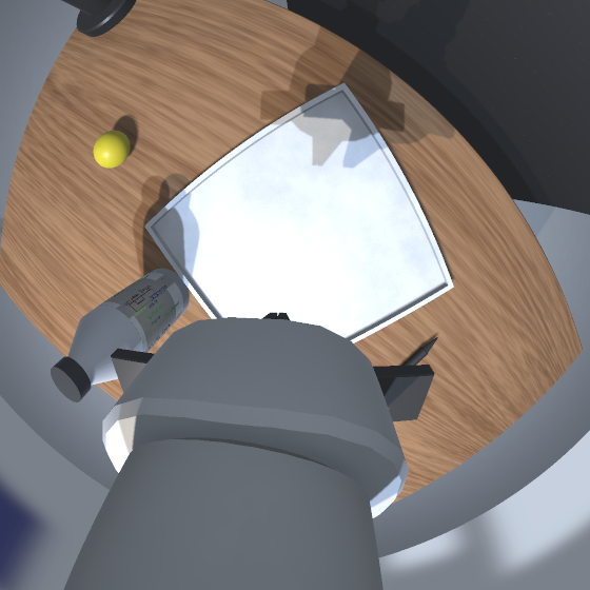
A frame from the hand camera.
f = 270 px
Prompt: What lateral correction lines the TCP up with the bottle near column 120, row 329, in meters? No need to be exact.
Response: left by 0.12

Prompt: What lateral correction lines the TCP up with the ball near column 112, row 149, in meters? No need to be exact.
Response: left by 0.17

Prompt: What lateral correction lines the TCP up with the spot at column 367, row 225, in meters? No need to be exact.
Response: right by 0.07

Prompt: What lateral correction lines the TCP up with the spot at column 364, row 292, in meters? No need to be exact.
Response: right by 0.07

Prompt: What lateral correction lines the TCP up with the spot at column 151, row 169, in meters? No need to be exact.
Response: left by 0.14

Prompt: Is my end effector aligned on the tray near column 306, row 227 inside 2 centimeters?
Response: no

